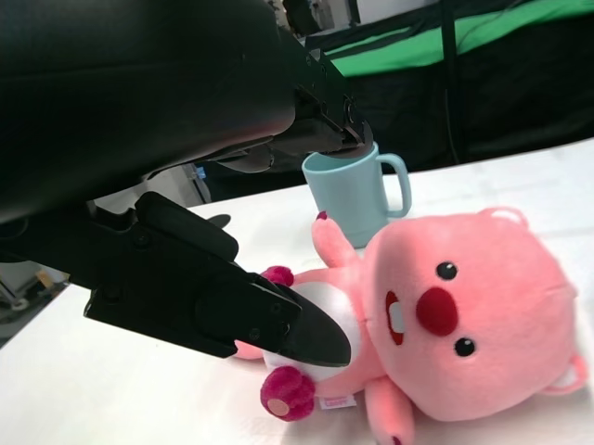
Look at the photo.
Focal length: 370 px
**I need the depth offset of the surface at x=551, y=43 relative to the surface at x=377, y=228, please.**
around 11.0 in

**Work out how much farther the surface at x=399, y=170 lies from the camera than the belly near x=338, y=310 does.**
around 5.8 in

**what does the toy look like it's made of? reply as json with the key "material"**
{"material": "soft plush fabric"}

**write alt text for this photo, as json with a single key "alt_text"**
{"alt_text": "a black gripper over a pink stuffed animal lying on a white table, with a light blue mug behind it"}

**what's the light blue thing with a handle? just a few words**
a mug

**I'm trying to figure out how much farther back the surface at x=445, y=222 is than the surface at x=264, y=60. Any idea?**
around 5.2 in

